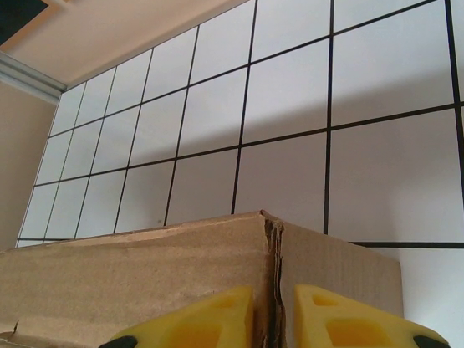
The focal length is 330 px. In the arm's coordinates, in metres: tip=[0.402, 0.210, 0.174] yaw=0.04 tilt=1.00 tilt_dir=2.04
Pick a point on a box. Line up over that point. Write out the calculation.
Box: at (134, 287)
Spot straight below the gripper: (274, 303)
Offset right in the image ≈ -0.067 m
Offset up in the image ≈ 0.009 m
Image right, in the arm's axes = (cos(yaw), sin(yaw)) = (cos(0.04), sin(0.04)) = (0.999, 0.040)
Image up, in the arm's axes = (-sin(yaw), cos(yaw)) = (-0.040, 0.999)
Move = offset right × image right + offset up × image up = -0.067 × (0.999, 0.040) + 0.009 × (-0.040, 0.999) = (-0.067, 0.006) m
Target = tip + move = (0.402, 0.210) + (-0.067, 0.006) = (0.335, 0.216) m
Length of the move = √((-0.067)² + 0.006²) = 0.067 m
Lined up before moving (within 0.02 m)? 0.067 ≥ 0.02, so no
